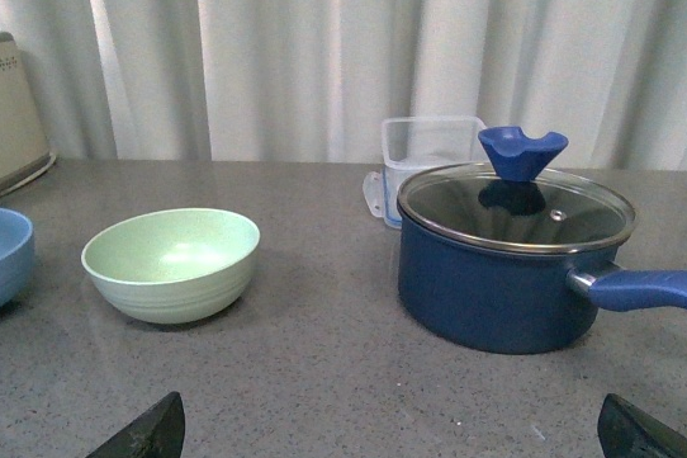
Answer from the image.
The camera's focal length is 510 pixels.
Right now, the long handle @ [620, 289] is 9.8 in from the gripper tips.
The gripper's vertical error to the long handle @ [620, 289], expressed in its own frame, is 3.0 in down.
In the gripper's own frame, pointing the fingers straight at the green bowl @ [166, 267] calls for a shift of 6.4 in left and 5.3 in down.
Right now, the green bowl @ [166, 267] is 15.1 in from the gripper tips.
